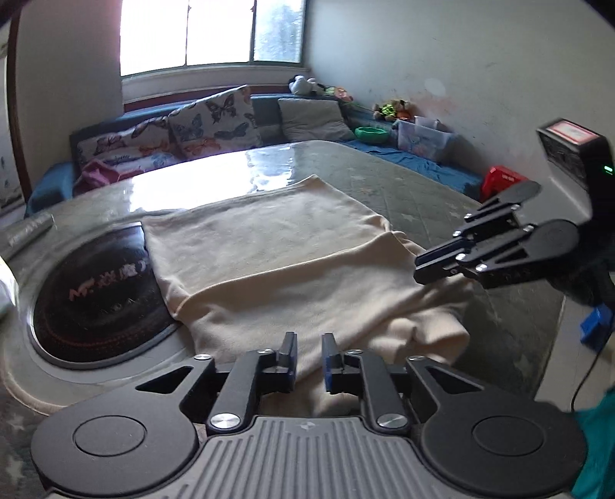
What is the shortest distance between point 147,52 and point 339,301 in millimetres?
2839

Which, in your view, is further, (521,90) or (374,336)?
(521,90)

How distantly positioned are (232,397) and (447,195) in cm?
54.6

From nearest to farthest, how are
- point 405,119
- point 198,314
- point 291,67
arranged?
point 198,314
point 405,119
point 291,67

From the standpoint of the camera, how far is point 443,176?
5.185 feet

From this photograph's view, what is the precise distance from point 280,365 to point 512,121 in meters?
2.218

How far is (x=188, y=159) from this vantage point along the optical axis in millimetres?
1556

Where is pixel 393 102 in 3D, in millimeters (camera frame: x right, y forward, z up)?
(697, 2028, 1411)

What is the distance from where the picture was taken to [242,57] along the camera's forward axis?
88.76 inches

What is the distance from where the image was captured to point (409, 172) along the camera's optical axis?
58.0 cm

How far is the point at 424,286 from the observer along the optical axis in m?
0.237

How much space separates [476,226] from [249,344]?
210 mm

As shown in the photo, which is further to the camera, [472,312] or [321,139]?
[321,139]

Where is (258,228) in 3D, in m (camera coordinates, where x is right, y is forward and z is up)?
(-0.061, 0.334, 0.050)

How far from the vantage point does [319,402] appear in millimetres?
159

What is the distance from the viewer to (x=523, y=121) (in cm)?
135.4

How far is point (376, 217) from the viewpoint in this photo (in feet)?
1.157

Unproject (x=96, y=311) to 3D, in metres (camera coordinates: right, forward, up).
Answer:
(-0.204, 0.216, -0.039)

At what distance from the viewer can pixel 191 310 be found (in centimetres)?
21.1

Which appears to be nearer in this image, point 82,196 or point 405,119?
point 82,196

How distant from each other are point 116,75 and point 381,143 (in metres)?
2.014

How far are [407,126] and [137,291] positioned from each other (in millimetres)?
2141

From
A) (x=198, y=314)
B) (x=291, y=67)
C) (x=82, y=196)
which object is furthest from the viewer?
(x=291, y=67)
